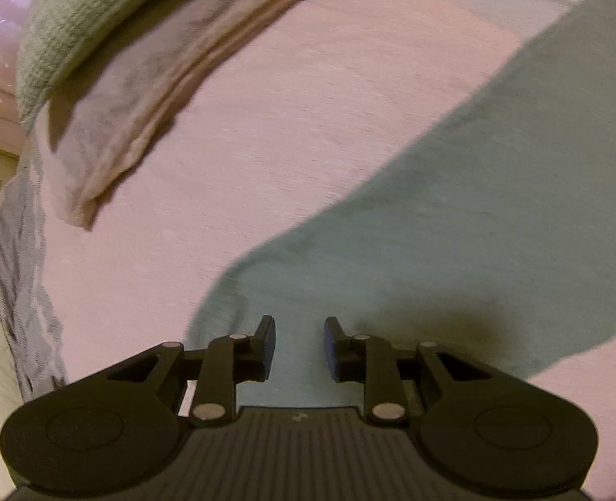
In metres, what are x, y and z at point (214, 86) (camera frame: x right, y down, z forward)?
(-0.132, -0.234, 0.380)

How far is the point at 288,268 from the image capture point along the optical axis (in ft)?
0.90

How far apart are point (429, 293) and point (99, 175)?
18.23 inches

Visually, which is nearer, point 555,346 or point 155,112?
point 555,346

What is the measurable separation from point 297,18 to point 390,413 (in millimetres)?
460

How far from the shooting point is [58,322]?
0.49m

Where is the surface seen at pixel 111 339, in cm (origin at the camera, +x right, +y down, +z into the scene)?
(-30.0, 13.5, 38.6)

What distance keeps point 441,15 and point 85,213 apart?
61.0 centimetres

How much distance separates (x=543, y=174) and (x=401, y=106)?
0.475 feet

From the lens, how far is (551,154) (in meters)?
0.19

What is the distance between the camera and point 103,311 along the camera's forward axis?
1.328 feet

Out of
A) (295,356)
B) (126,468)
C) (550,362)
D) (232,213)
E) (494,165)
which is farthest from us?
(232,213)

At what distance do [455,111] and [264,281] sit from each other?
0.23m

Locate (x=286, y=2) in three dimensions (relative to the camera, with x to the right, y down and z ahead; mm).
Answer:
(-32, -378, 354)

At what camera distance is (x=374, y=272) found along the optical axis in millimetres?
239

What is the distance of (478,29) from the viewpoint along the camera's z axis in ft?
0.77

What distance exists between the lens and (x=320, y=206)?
0.28 meters

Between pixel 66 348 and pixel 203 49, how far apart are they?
610 millimetres

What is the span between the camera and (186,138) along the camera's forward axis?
1.250 feet

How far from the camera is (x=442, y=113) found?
240 mm

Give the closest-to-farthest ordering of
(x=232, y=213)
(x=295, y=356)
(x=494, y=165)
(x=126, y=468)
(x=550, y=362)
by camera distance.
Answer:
(x=126, y=468) < (x=550, y=362) < (x=494, y=165) < (x=295, y=356) < (x=232, y=213)

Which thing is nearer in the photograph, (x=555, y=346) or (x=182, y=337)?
(x=555, y=346)
